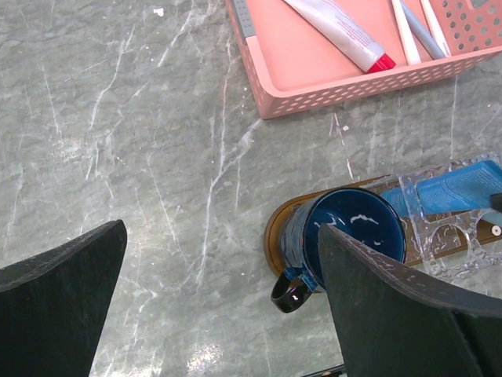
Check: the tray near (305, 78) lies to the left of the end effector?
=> nope
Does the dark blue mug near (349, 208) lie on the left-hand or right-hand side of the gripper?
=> Right!
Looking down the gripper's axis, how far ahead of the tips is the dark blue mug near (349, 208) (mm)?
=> 98mm more.
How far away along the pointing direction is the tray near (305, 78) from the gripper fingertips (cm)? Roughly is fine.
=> It's 28cm.
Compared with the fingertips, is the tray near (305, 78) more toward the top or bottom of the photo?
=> The tray near (305, 78) is nearer the top of the photo than the fingertips.
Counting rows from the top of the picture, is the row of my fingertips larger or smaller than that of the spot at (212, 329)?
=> The row number is smaller for the fingertips.
